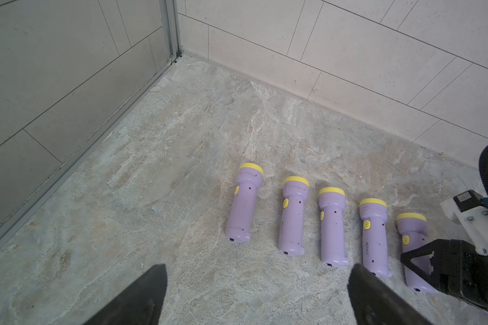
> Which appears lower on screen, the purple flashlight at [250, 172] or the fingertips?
the fingertips
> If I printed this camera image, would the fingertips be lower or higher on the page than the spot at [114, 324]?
higher
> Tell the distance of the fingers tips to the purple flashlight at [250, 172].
22.9 centimetres
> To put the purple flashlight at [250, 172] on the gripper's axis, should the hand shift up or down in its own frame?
down
